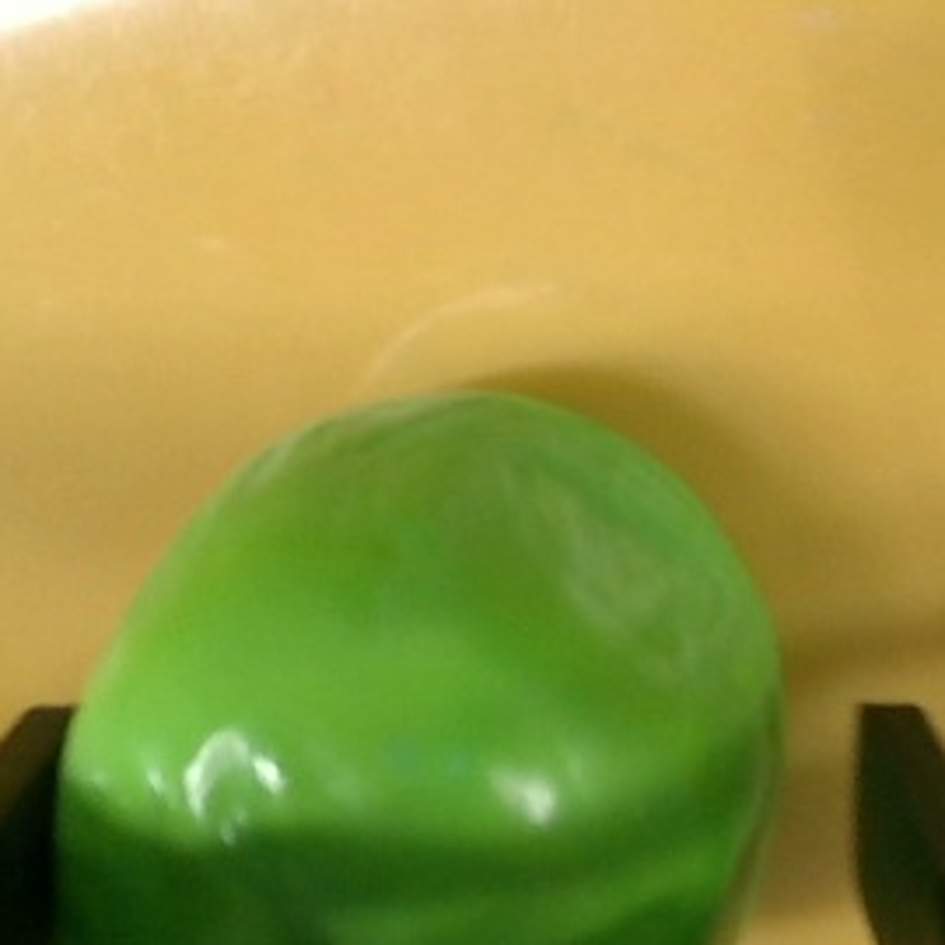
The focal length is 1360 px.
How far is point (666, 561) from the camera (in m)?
0.137
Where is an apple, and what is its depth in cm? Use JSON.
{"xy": [425, 785], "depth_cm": 11.7}
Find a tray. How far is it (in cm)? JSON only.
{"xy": [460, 138], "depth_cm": 16.0}
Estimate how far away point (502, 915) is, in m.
0.117
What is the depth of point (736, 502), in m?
0.166
